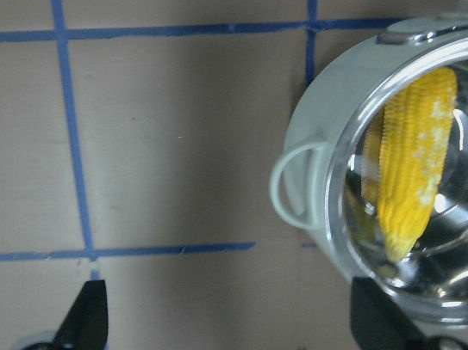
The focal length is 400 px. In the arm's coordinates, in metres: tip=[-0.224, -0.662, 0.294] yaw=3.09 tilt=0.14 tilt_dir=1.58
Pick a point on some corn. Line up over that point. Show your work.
Corn: pixel (419, 113)
Where the gripper would land: (205, 135)
Offset right in the picture: about 0.180 m
Offset up in the picture: about 0.034 m
Picture right, in the arm's axes = (cos(yaw), sin(yaw)) = (cos(3.09), sin(3.09)) = (-0.999, 0.052)
Picture up, in the arm's axes = (-sin(yaw), cos(yaw)) = (-0.052, -0.999)
Move = offset right * picture right + offset up * picture up = 0.180 * (-0.999, 0.052) + 0.034 * (-0.052, -0.999) = (-0.182, -0.025) m
Goal = tip + move = (-0.224, -0.662) + (-0.182, -0.025) = (-0.406, -0.687) m
Length of the move = sqrt((-0.182)^2 + (-0.025)^2) = 0.184 m
Lined up before moving (within 0.02 m)? 0.184 >= 0.02, so no
